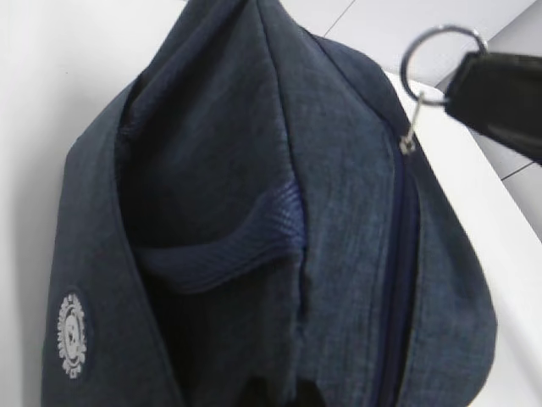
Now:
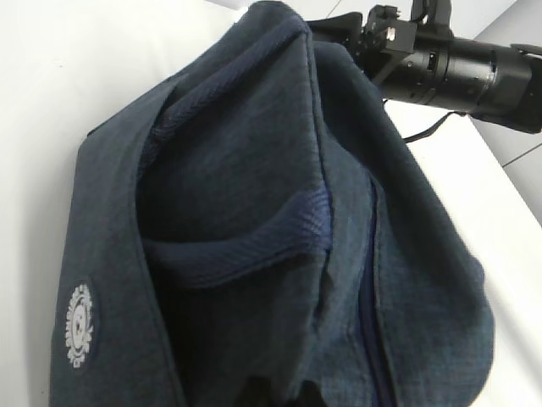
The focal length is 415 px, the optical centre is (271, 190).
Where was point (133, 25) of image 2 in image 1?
[129, 36]
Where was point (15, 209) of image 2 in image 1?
[0, 218]
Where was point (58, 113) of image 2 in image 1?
[49, 122]
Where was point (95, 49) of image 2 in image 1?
[89, 59]
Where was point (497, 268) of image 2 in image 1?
[494, 282]
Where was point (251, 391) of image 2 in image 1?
on the gripper
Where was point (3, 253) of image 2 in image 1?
out of view
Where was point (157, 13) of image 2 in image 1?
[154, 24]
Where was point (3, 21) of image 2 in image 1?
out of view
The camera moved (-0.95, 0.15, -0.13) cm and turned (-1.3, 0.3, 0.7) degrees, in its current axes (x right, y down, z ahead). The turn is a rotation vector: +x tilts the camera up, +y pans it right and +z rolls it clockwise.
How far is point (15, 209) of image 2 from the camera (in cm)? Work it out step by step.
Match in image 1: (0, 218)
Lens distortion: small
With the camera's turn undone = (0, 218) rotated by (1.3, -0.3, -0.7) degrees = (-2, 212)
Parallax in x = -2 - 15 = -17 px
Pixels from centre = -2 - 271 = -273 px
Depth = (focal length * move right - pixels from centre * move ahead) / parallax = (415 * (-0.95) - (-273) * (-0.13)) / (-17) = (-394.25 - 35.49) / (-17) = -429.74 / (-17) = 25.3 cm
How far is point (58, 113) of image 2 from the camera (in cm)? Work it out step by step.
Match in image 1: (49, 122)
Lens distortion: small
With the camera's turn undone = (49, 122) rotated by (1.3, -0.3, -0.7) degrees = (44, 115)
Parallax in x = 44 - 58 = -14 px
Pixels from centre = 44 - 271 = -227 px
Depth = (focal length * move right - pixels from centre * move ahead) / parallax = (415 * (-0.95) - (-227) * (-0.13)) / (-14) = (-394.25 - 29.51) / (-14) = -423.76 / (-14) = 30.3 cm
